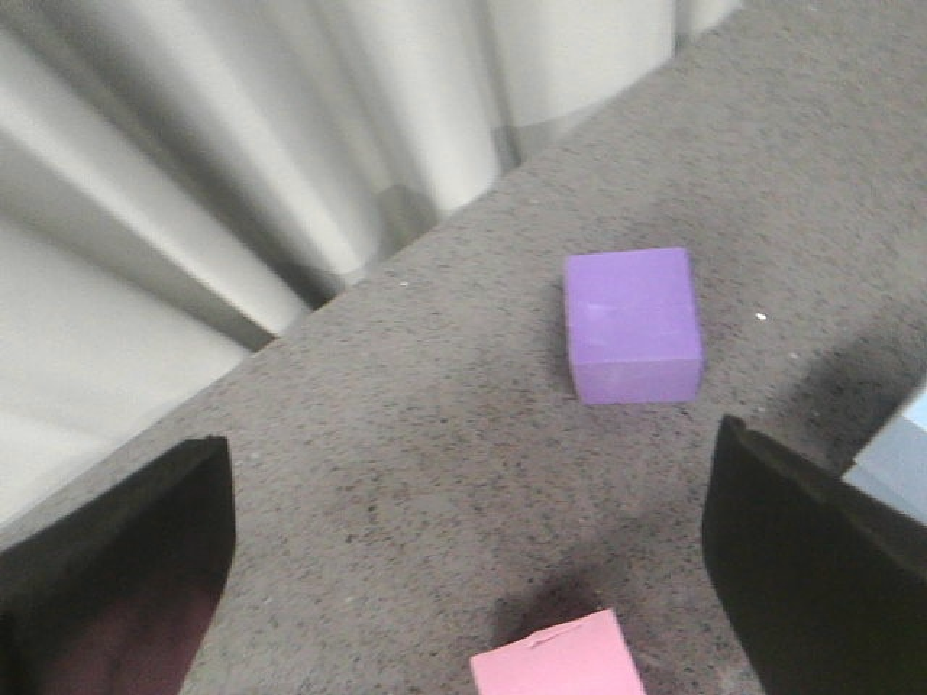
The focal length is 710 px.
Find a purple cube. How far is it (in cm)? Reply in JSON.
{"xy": [633, 323], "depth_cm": 33.4}
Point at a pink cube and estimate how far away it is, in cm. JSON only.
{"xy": [558, 660], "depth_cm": 27.6}
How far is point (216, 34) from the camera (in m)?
0.301
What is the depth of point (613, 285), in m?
0.344
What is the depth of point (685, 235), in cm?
41.6
